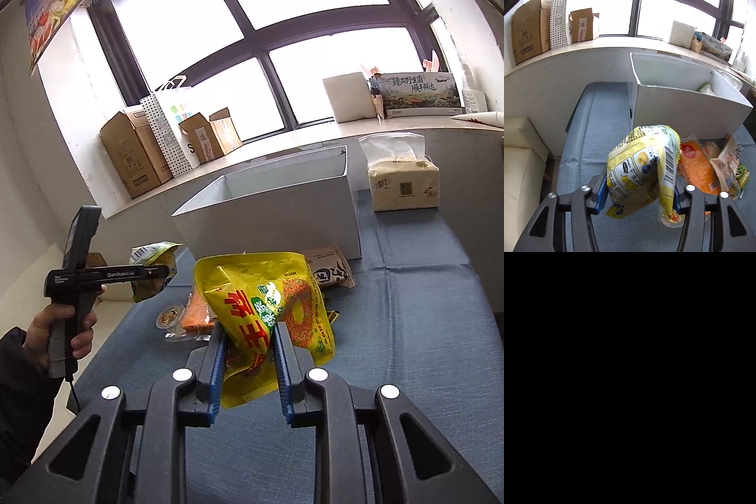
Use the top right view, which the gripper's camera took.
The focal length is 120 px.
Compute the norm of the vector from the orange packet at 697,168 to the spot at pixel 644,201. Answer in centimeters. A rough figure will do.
12
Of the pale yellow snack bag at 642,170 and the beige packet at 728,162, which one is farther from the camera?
beige packet
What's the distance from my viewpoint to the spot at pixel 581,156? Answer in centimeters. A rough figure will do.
20
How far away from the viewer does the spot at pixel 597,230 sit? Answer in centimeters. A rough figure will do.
12
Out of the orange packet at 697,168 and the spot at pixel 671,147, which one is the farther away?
orange packet at 697,168
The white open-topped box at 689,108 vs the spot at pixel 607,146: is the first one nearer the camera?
Yes
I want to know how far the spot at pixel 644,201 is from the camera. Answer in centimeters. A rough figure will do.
8
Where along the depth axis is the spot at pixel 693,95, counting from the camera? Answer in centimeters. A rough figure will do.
15
